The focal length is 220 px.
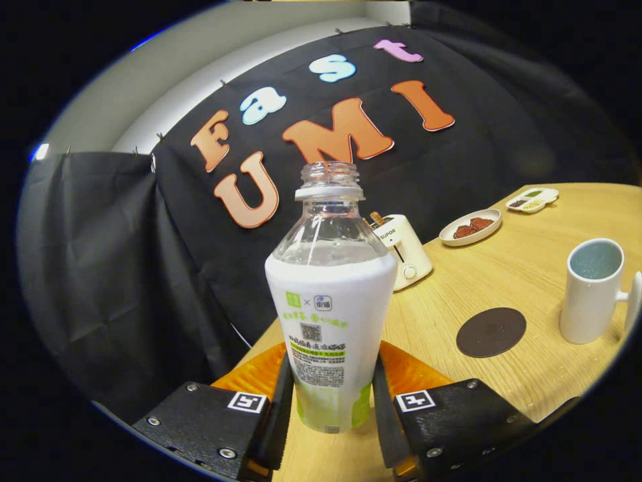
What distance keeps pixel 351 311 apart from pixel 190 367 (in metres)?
0.96

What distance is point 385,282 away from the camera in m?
0.08

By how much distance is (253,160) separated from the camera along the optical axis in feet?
2.62

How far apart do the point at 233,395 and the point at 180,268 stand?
990 mm

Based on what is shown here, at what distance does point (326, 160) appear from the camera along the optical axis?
2.418 feet

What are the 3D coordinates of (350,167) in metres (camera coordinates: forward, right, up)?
(0.092, 0.013, 0.038)

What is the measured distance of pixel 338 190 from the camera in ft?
0.29

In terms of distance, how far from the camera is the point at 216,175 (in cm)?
85.7

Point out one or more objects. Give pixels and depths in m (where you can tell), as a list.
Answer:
- round dark coaster (491, 332): 0.191 m
- bottle (331, 321): 0.081 m
- white cup (592, 291)
- small divided dish (532, 199)
- wooden table (501, 280): 0.278 m
- white toaster (408, 250): 0.458 m

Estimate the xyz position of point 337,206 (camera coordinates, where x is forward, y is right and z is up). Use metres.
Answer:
(0.092, 0.007, 0.017)

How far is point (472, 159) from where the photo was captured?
2.026 feet

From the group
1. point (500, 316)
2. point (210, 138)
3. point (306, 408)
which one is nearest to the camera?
point (306, 408)

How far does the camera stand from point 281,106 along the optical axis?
2.395ft

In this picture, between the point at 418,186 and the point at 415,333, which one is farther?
the point at 418,186

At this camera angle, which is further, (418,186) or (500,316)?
(418,186)

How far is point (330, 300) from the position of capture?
7.8cm

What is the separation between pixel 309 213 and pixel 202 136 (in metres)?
1.11

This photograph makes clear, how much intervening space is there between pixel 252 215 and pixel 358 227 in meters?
0.82
